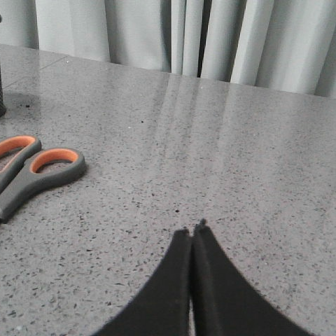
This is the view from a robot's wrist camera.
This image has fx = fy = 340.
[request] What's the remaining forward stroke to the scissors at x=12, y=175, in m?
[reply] 0.139 meters more.
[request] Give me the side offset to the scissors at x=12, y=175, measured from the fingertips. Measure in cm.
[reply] It's 13.2 centimeters to the left.
